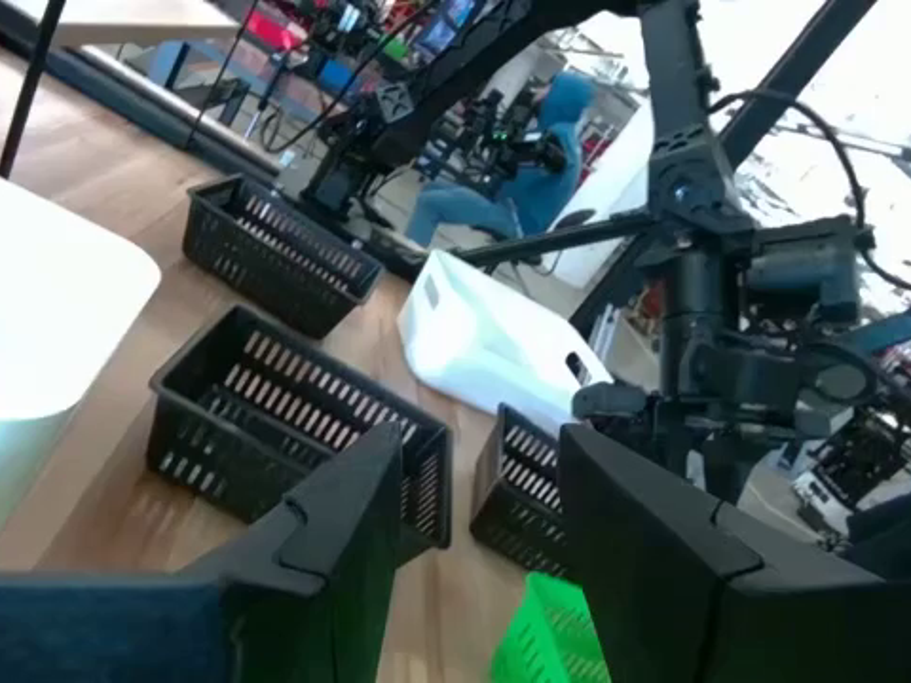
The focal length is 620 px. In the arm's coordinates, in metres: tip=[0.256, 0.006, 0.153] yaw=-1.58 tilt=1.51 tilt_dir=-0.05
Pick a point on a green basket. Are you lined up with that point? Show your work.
Green basket: pixel (547, 653)
Going straight down, the gripper lands: below the image
Offset right in the image ≈ 0.133 m
Offset up in the image ≈ 0.106 m
Image right, in the arm's axes = (cos(yaw), sin(yaw)) = (cos(-1.58), sin(-1.58)) = (-0.009, -1.000)
Image up, in the arm's axes = (-sin(yaw), cos(yaw)) = (1.000, -0.009)
Move = offset right * image right + offset up * image up = 0.133 * (-0.009, -1.000) + 0.106 * (1.000, -0.009) = (0.105, -0.134) m
Target = tip + move = (0.256, 0.006) + (0.105, -0.134) = (0.361, -0.128) m
Distance to move = sqrt(0.105^2 + (-0.134)^2) = 0.170 m
Lined up (within 0.02 m)? 0.170 >= 0.02, so no
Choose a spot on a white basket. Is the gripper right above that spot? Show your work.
White basket: pixel (483, 344)
Going straight down, the gripper lands: below the image
Offset right in the image ≈ 0.114 m
Offset up in the image ≈ 0.410 m
Image right, in the arm's axes = (cos(yaw), sin(yaw)) = (cos(-1.58), sin(-1.58)) = (-0.009, -1.000)
Image up, in the arm's axes = (-sin(yaw), cos(yaw)) = (1.000, -0.009)
Move = offset right * image right + offset up * image up = 0.114 * (-0.009, -1.000) + 0.410 * (1.000, -0.009) = (0.409, -0.118) m
Target = tip + move = (0.256, 0.006) + (0.409, -0.118) = (0.665, -0.112) m
Distance to move = sqrt(0.409^2 + (-0.118)^2) = 0.426 m
Lined up (within 0.02 m)? 0.426 >= 0.02, so no
